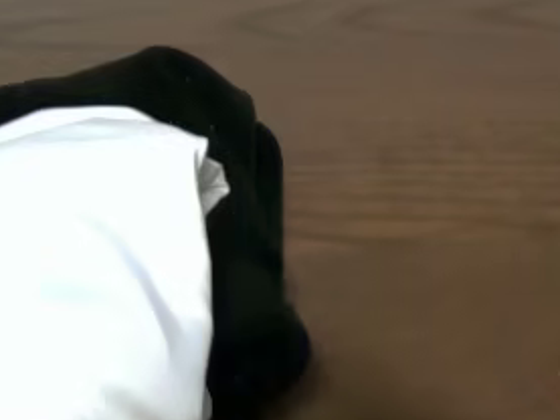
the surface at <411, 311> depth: 0.291 metres.
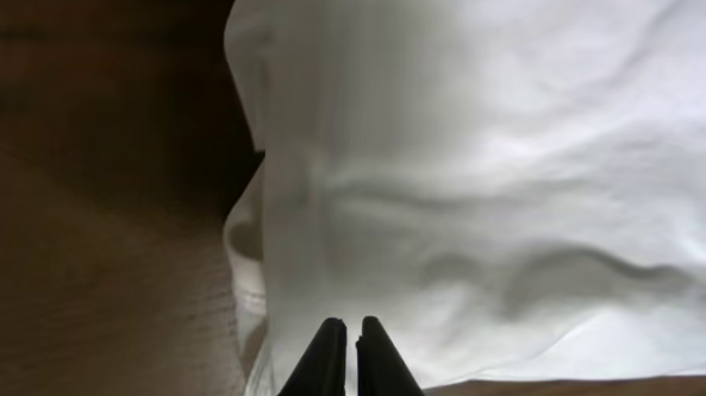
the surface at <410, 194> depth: 0.150 metres.
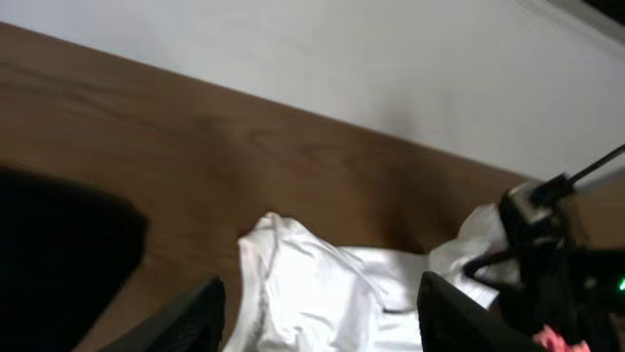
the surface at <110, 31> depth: 0.516 metres.
